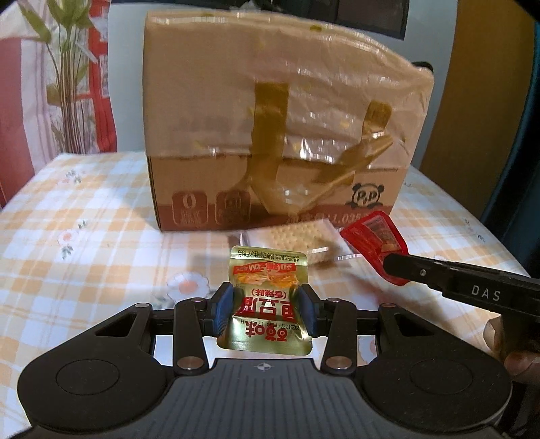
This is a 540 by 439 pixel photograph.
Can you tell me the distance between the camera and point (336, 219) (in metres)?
0.29

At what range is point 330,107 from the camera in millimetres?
207

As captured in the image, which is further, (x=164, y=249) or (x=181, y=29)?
(x=164, y=249)

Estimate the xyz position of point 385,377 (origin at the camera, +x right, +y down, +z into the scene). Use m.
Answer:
(0.031, 0.038, 0.050)

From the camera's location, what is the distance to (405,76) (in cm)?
19.0

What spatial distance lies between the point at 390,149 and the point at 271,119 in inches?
5.45

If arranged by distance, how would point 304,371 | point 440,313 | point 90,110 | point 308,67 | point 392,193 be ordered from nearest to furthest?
1. point 304,371
2. point 308,67
3. point 440,313
4. point 392,193
5. point 90,110

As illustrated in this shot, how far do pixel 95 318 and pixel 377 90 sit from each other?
33.2cm

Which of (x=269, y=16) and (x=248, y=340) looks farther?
(x=269, y=16)

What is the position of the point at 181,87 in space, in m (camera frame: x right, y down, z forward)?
(-0.067, -0.116, 0.177)

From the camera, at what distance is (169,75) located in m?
0.17

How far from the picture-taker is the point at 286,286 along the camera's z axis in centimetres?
14.4

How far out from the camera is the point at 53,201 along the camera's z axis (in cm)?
28.8

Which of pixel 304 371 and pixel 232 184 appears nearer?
pixel 304 371

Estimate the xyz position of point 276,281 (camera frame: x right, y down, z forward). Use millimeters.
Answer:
(8, 31, 147)

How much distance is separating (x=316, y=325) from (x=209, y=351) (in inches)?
4.06

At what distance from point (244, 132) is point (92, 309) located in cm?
20.9

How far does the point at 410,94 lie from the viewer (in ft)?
0.67

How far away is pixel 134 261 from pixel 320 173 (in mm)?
207

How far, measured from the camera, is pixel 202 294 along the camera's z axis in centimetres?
21.1

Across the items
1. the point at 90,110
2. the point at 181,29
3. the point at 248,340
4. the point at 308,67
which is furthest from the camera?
the point at 90,110

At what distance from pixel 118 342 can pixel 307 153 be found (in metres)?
0.21

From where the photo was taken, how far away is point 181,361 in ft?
0.20
